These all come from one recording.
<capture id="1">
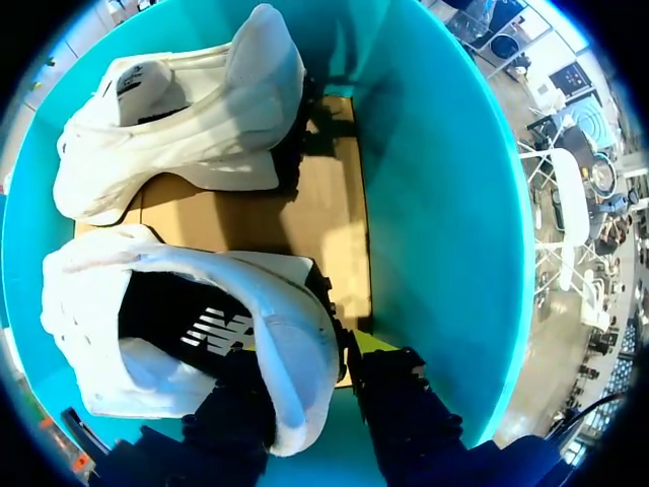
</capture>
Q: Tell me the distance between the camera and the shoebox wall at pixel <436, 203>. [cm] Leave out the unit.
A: 8.6
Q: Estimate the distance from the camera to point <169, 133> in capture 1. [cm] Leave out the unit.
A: 7.5
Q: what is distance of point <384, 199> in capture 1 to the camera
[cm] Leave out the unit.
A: 14.0
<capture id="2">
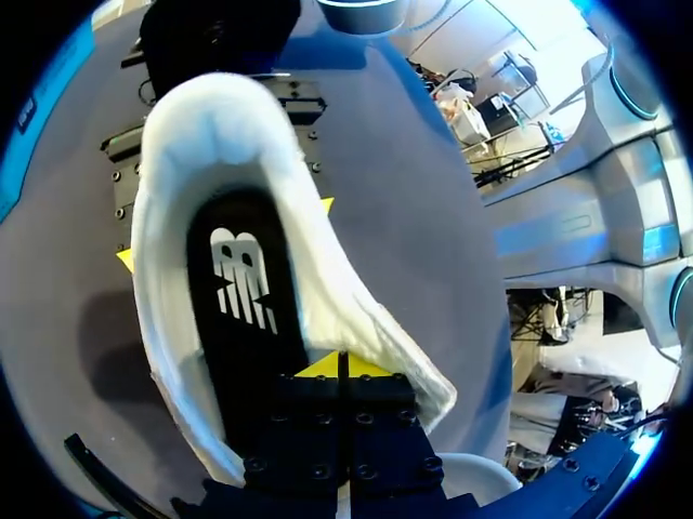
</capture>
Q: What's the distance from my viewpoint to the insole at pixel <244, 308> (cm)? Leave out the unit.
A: 10.5
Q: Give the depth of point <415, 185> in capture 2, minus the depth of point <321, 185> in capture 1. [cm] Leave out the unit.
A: 5.6
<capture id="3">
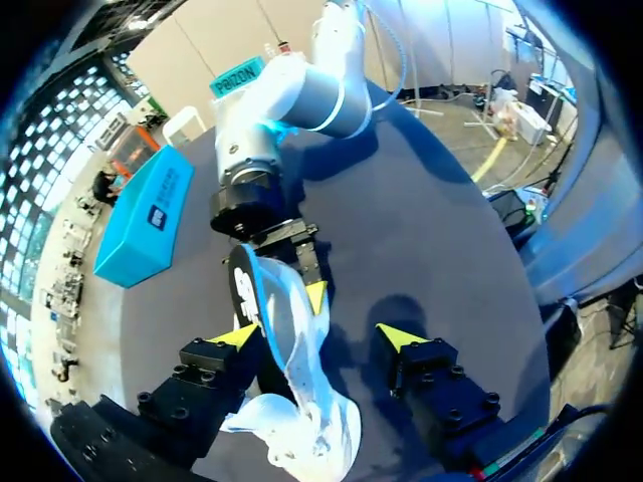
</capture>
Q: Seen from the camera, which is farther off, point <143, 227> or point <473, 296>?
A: point <143, 227>
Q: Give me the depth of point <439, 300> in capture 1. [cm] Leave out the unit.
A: 8.7
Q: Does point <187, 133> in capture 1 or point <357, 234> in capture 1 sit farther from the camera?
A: point <357, 234> in capture 1
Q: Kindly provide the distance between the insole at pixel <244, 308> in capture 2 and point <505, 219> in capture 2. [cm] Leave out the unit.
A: 65.3
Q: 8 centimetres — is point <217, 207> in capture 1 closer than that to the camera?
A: no
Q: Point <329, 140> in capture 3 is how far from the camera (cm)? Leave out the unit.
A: 41.8
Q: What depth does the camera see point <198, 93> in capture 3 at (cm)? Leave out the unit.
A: 154.1
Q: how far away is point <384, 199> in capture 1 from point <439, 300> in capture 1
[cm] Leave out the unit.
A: 7.9
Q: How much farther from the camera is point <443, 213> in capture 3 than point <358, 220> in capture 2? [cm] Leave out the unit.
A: 8.0
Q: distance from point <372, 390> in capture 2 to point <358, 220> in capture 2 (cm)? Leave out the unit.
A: 14.1
